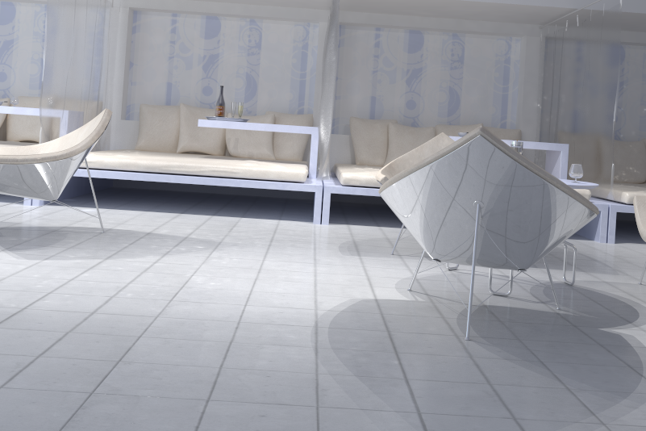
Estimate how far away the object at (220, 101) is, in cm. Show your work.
Endpoints: (221, 85), (220, 117)
Physical size ≈ 28.6 cm
Apparent size = √((221 − 220)² + (117 − 85)²) = 32 px
Focal length ≈ 720 px
Distance from the camera = focal length × physical size ÷ apparent size = 720 × 28.6 ÷ 32 = 643.5 cm
